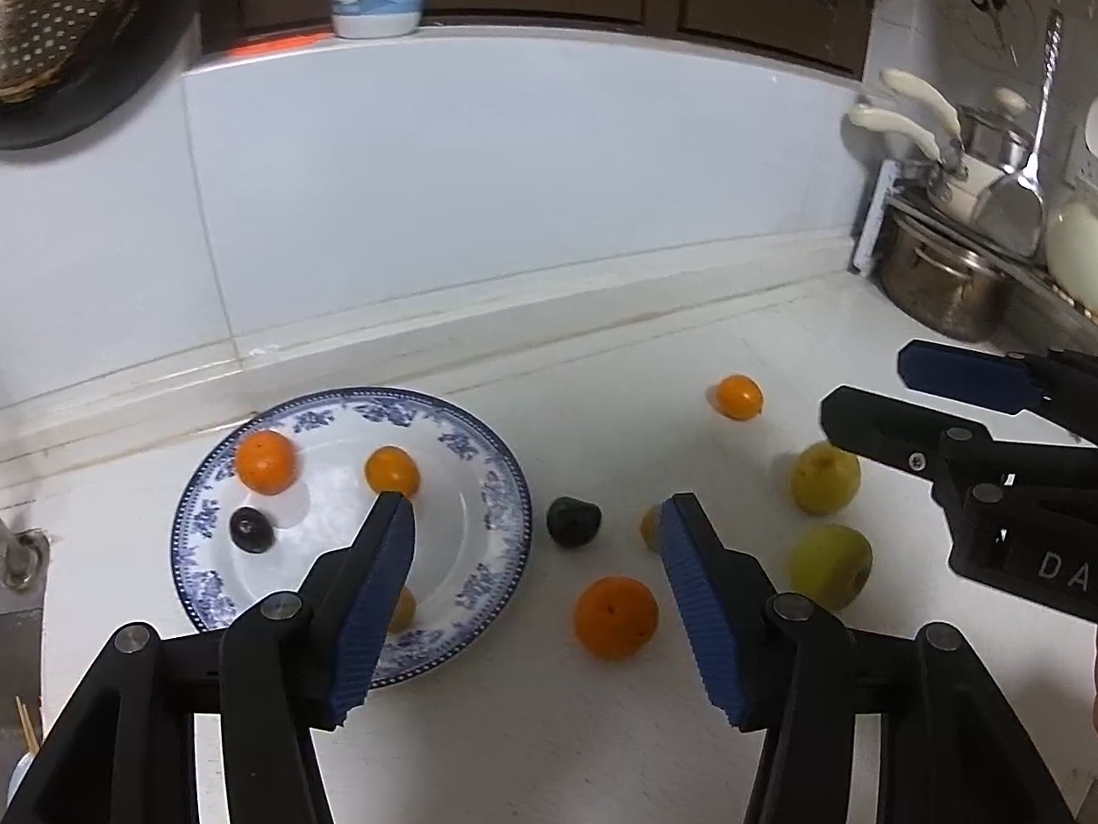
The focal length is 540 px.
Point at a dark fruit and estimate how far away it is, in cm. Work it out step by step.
Position in the image: (573, 519)
Edges: (545, 516), (598, 532)
Span in pixels = sqrt((598 - 545)**2 + (532 - 516)**2) = 55 px
True span ~ 3.1 cm
Depth = focal length * true span / span in pixels = 540 * 3.1 / 55 = 30.4 cm
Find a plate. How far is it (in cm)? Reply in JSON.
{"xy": [474, 591], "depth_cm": 26.1}
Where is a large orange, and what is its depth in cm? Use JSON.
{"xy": [616, 617], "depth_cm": 23.1}
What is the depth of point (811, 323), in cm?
52.9
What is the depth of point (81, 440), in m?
0.294
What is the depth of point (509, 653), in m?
0.243
